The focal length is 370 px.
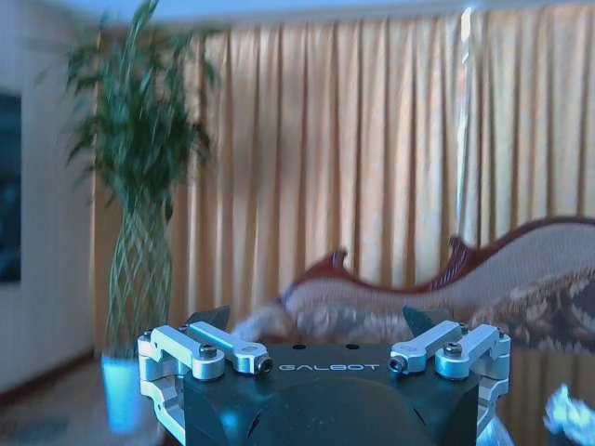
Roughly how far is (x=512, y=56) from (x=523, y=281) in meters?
1.464

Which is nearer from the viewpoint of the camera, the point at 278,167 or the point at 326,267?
the point at 326,267

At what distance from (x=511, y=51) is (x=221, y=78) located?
183.9 cm

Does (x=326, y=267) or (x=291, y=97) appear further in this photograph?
(x=291, y=97)

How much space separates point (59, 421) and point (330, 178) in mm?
1982

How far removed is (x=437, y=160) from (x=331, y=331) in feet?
4.307

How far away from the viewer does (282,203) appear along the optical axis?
2428mm

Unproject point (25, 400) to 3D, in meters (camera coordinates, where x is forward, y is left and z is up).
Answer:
(2.022, 1.527, -0.961)

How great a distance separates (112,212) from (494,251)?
7.825 ft

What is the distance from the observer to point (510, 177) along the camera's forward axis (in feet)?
7.343

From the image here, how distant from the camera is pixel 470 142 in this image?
7.285ft

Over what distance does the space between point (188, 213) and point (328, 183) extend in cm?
97.7

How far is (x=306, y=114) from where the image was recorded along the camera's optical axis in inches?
94.15

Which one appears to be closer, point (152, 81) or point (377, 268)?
point (152, 81)

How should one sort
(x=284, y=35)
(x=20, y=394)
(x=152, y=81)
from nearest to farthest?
(x=152, y=81), (x=20, y=394), (x=284, y=35)

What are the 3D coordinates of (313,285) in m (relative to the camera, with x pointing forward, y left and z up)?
(1.805, -0.071, -0.286)

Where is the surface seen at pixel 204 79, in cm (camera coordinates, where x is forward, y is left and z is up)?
(247.1, 64.1, 100.7)

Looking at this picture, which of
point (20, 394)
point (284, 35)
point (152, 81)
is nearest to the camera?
point (152, 81)

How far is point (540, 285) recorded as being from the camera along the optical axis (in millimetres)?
1478

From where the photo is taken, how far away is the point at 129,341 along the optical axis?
5.996 ft

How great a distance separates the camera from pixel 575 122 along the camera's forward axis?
7.125ft

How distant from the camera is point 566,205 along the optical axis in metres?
2.183

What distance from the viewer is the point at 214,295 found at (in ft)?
8.095
